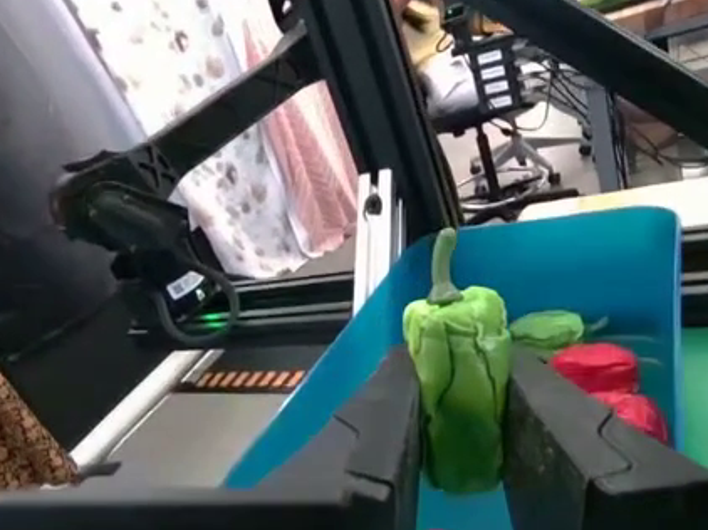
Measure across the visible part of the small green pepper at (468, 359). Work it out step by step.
Physical span ≈ 1.6 cm
Opposite edges: (416, 367), (509, 353)
Span in the image = √((509 − 416)² + (367 − 353)²) = 94 px
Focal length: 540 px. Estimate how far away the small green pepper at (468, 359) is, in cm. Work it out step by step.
Distance from the camera = focal length × physical span / span in the image = 540 × 1.6 / 94 = 9.2 cm
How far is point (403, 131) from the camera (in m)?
0.268
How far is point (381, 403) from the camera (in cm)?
7.9
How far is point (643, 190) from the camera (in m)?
0.412
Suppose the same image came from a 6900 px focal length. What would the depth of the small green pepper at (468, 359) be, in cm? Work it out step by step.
Distance from the camera = focal length × physical span / span in the image = 6900 × 1.6 / 94 = 117.4 cm
